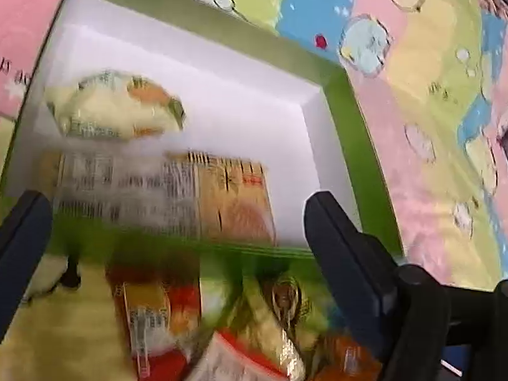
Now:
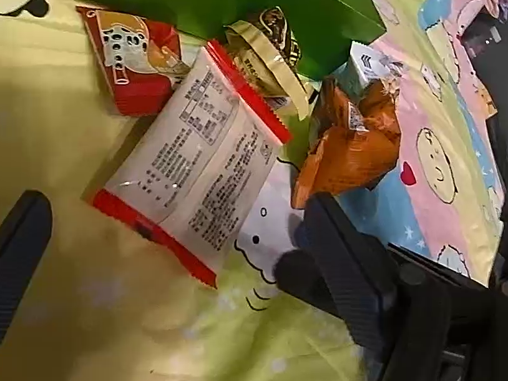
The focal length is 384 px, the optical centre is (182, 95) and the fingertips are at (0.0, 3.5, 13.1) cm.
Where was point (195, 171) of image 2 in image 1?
out of view
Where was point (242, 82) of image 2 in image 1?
[249, 351]
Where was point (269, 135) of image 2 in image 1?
out of view
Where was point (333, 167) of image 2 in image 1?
out of view
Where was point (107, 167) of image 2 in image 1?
out of view
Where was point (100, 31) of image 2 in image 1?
[127, 314]
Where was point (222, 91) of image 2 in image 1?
[228, 372]
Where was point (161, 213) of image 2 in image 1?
out of view
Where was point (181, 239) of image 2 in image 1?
out of view
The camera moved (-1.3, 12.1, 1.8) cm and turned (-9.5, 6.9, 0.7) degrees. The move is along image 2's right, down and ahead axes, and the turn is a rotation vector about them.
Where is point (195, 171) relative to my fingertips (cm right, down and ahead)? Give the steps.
Match in image 1: out of view, so can't triangulate
Estimated depth ≈ 15.6 cm
Right of the camera = (x - centre x) · depth / focal length = (195 - 182) · 15.6 / 384 = 0.5 cm
Down from the camera = (y - centre y) · depth / focal length = (171 - 95) · 15.6 / 384 = 3.1 cm
From the fingertips = (right, down, depth) - fingertips = (0.5, 3.1, 15.6) - (0.0, 3.5, 13.1) = (0.5, -0.4, 2.5) cm
Between the fingers? no
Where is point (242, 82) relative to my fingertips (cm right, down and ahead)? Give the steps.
Match in image 1: (249, 351)
Lens distortion: too large to triangulate
Estimated depth ≈ 18.9 cm
Right of the camera = (x - centre x) · depth / focal length = (242 - 182) · 18.9 / 384 = 3.0 cm
Down from the camera = (y - centre y) · depth / focal length = (82 - 95) · 18.9 / 384 = -0.6 cm
From the fingertips = (right, down, depth) - fingertips = (3.0, -0.6, 18.9) - (0.0, 3.5, 13.1) = (3.0, -4.1, 5.8) cm
Between the fingers? no
